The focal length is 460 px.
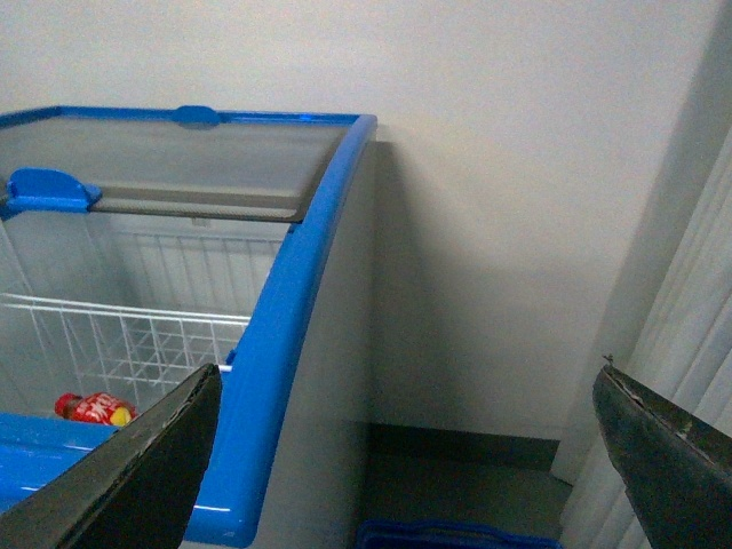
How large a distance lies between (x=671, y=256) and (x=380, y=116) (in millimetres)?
486

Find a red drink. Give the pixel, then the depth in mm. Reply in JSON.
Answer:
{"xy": [94, 407], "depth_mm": 621}

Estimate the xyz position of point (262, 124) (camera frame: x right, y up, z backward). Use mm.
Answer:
(-162, 244, -710)

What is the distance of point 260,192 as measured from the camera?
1.515 ft

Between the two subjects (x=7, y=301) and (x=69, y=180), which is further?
(x=7, y=301)

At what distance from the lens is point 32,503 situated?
0.205 feet

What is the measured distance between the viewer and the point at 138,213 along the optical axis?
1.448ft

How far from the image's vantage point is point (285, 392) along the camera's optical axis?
253mm

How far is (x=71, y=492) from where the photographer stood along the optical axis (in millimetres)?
64

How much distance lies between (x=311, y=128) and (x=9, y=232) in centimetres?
44.4

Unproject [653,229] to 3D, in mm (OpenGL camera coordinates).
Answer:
(443, 78, -697)

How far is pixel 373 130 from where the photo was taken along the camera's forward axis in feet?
2.17

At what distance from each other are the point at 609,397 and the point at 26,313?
0.76 metres

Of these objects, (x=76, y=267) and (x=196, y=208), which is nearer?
(x=196, y=208)

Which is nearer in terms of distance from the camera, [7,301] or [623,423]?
[623,423]

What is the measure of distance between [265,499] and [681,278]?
0.60m

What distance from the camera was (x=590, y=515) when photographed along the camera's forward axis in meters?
0.78

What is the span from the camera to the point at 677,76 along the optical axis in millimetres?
601
